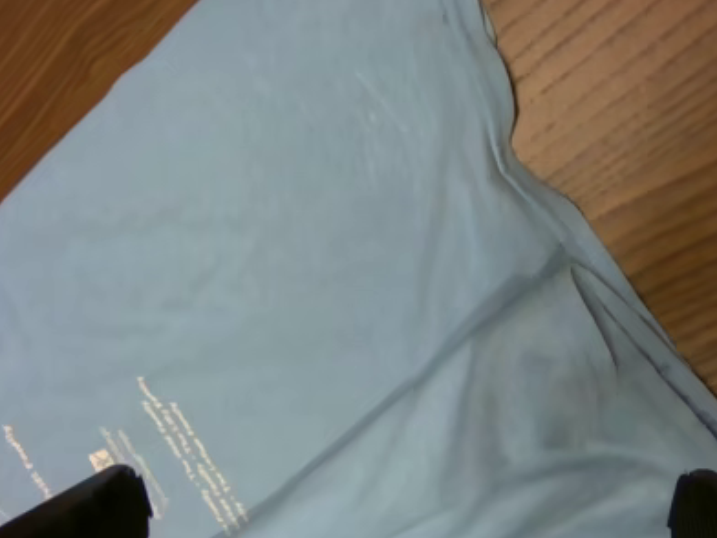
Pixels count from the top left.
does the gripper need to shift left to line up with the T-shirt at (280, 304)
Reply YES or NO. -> YES
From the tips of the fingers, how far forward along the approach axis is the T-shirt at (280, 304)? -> Looking down the gripper's axis, the fingertips are behind the T-shirt at (280, 304) by 7.8in.
